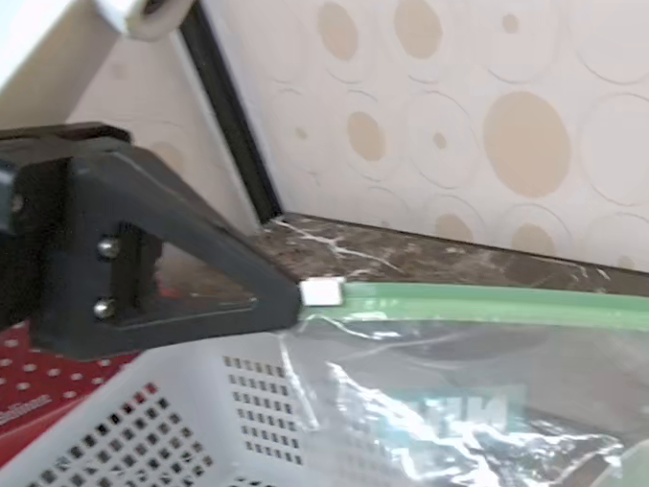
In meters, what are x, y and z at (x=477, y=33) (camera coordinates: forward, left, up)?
(0.654, -0.156, 0.190)

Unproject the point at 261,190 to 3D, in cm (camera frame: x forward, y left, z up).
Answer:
(99.7, 7.6, 6.4)

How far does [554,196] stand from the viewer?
669 mm

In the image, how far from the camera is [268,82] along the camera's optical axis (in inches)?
35.60

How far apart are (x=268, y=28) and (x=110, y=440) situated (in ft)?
1.724

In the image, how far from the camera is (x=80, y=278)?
0.248m

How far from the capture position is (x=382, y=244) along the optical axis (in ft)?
2.612

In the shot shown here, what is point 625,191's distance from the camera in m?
0.606

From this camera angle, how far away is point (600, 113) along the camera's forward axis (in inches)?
23.30

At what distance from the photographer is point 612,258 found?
647 millimetres

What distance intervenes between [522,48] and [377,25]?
0.577 ft

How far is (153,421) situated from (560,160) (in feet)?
1.438

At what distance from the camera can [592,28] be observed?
56.5cm

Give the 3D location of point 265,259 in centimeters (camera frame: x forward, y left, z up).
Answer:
(25.0, 1.9, -0.7)

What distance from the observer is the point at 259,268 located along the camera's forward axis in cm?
24.8

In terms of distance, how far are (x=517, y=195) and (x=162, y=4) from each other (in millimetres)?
521

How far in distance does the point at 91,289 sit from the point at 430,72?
1.765 ft
